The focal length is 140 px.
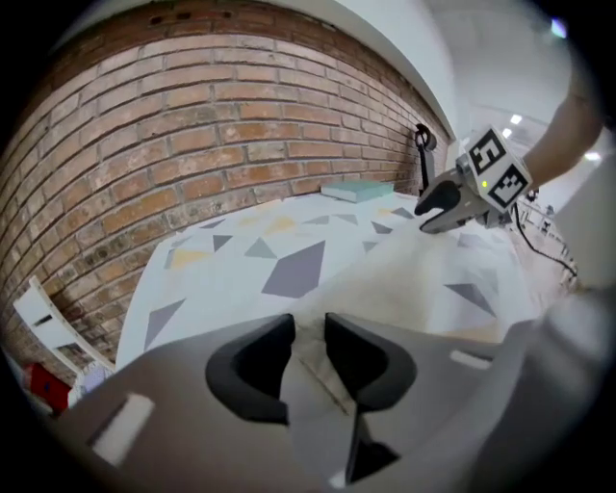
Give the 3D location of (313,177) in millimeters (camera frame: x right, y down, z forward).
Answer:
(14, -231, 473)

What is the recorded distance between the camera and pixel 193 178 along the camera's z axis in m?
0.276

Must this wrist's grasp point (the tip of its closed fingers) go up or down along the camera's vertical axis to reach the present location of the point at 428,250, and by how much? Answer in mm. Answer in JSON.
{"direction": "up", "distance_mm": 44}

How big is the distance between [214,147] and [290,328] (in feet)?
1.336

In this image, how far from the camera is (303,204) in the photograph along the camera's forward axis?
1.322 ft

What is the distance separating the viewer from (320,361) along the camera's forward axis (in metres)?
0.099

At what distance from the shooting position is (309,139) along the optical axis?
403 millimetres

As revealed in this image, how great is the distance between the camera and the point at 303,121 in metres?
0.365

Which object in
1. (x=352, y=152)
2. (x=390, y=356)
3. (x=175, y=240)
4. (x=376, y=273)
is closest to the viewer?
(x=390, y=356)

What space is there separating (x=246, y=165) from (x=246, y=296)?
1.133ft

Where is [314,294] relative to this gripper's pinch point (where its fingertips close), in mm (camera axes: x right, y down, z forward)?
(-3, -2, 35)

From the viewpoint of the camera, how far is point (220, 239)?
255 mm

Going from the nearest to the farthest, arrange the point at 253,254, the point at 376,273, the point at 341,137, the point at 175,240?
the point at 376,273, the point at 253,254, the point at 175,240, the point at 341,137

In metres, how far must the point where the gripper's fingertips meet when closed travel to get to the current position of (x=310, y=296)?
0.034

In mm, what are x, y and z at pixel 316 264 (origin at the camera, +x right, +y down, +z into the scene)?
(9, 26, 185)

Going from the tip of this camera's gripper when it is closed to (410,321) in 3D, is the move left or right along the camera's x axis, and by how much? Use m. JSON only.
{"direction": "right", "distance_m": 0.093}

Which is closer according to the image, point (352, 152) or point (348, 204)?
point (348, 204)

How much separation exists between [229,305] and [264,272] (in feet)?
0.188

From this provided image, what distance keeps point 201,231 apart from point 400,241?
40.6cm

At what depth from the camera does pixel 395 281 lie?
145 millimetres

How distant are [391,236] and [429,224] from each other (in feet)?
0.253

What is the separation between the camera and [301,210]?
0.363m

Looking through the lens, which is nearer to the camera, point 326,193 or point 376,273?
point 376,273

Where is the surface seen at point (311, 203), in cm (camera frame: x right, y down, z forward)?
(0.6, -11.7, 40.4)

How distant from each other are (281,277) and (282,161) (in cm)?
36.7

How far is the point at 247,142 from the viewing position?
314 millimetres

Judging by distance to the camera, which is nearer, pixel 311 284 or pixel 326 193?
pixel 311 284
